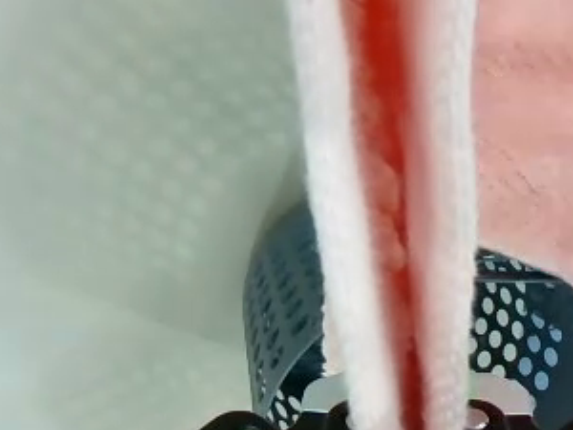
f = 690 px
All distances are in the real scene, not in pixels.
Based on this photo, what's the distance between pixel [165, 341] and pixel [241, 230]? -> Roughly 11.4 centimetres.
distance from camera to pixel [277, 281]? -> Pixel [277, 281] sits about 47.1 centimetres away.
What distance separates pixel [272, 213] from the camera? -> I'd say 53.2 centimetres.
